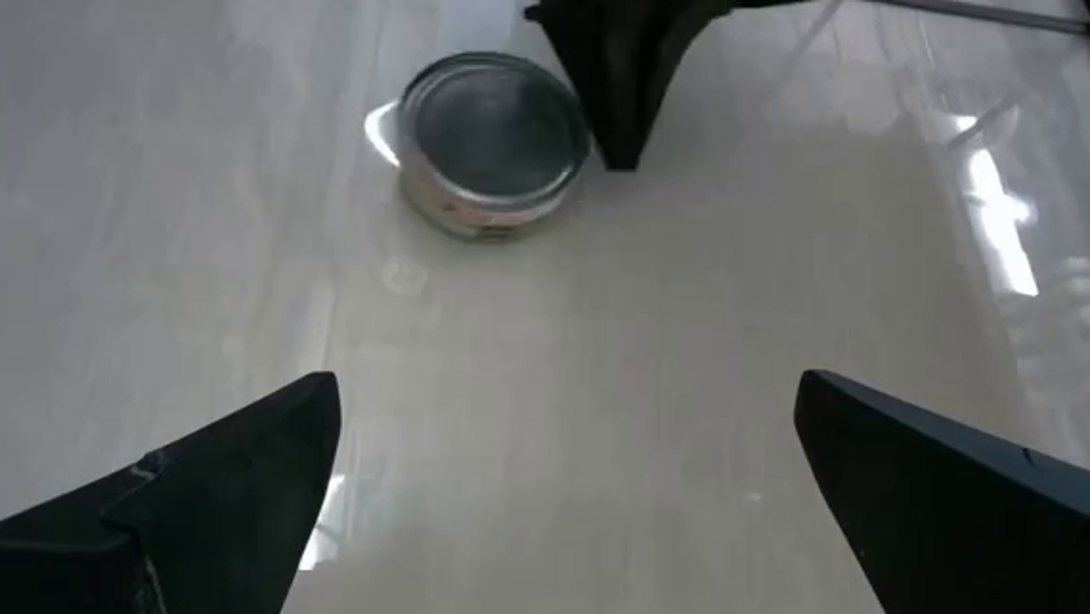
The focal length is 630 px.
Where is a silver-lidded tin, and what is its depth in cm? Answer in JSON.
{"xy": [566, 159], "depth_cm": 27.3}
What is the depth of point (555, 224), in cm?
29.7
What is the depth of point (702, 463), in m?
0.27
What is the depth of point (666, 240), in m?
0.30
